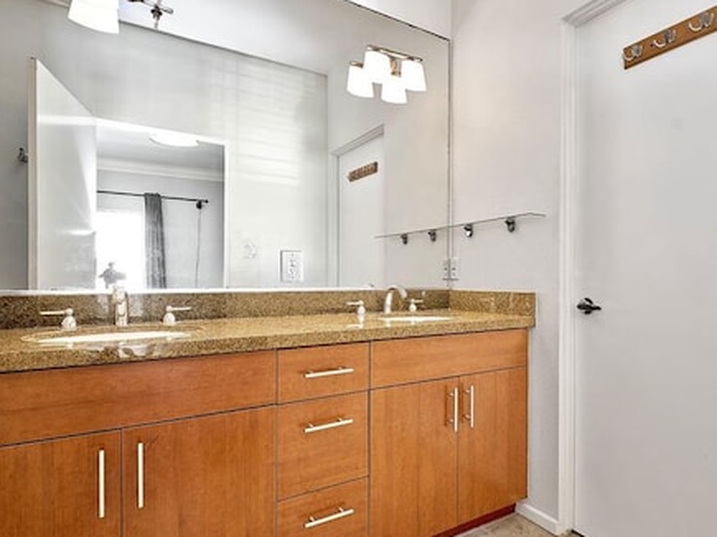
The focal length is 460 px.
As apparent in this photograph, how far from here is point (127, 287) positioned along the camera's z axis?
68.6 inches

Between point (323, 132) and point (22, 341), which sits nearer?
point (22, 341)

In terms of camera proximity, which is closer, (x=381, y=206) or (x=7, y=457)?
(x=7, y=457)

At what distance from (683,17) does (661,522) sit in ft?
5.55

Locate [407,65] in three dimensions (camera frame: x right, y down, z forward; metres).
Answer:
(0.27, -1.05, 2.39)

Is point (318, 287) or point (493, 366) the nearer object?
point (493, 366)

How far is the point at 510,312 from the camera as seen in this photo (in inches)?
77.9

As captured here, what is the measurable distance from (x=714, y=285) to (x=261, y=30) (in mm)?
2000

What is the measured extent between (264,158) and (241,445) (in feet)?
4.08

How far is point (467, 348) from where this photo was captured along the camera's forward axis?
1746mm

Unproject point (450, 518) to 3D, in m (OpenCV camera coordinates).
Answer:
(0.36, 0.96, 1.70)

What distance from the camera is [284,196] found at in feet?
6.93

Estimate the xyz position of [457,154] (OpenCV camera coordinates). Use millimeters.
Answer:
(522, -592, 2352)

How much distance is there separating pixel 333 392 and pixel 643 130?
1.39 metres

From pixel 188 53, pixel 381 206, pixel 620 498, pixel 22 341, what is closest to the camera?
pixel 22 341

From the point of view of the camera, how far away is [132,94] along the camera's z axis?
181 centimetres

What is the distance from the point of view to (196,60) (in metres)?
1.92

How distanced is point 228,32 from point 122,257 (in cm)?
103

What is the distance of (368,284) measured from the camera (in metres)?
2.29

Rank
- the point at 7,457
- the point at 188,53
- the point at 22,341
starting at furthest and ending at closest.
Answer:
the point at 188,53
the point at 22,341
the point at 7,457

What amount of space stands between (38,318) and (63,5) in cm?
108

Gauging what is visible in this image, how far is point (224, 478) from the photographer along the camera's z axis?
1281 millimetres

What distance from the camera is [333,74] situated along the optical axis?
2.23 meters
